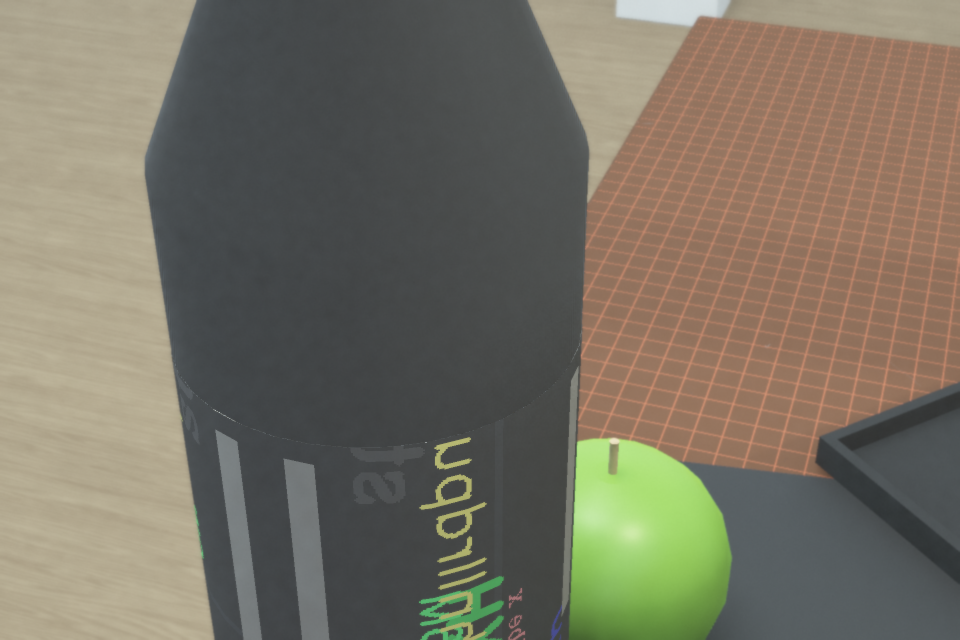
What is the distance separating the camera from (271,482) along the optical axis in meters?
0.241

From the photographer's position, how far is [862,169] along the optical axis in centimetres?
64.0

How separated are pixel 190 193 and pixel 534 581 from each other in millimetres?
100

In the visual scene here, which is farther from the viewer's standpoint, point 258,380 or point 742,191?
point 742,191

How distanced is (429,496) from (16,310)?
172.0cm

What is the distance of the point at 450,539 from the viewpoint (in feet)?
0.811

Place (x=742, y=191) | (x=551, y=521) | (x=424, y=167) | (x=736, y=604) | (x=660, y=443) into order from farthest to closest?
1. (x=742, y=191)
2. (x=660, y=443)
3. (x=736, y=604)
4. (x=551, y=521)
5. (x=424, y=167)

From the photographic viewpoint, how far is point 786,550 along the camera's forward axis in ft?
1.408

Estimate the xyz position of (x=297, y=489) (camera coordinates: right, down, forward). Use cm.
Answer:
(-3.1, 2.9, 24.0)

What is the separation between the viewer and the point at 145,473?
62.02 inches

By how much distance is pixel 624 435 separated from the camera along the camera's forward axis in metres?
0.479

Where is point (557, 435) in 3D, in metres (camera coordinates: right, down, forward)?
(0.014, 0.021, 0.255)

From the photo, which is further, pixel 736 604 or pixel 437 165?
pixel 736 604

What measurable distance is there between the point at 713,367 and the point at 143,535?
3.585 feet

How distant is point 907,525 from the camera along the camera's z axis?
0.431 meters

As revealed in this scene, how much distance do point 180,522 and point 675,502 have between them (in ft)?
3.988

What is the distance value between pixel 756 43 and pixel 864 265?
0.229 m

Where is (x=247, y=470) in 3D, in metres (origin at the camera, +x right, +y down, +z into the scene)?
(-0.040, 0.026, 0.243)

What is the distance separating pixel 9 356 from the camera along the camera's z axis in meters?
1.765

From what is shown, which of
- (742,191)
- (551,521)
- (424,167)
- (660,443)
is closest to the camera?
(424,167)

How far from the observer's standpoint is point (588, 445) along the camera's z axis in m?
0.379

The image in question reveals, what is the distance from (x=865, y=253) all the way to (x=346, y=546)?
1.263 feet
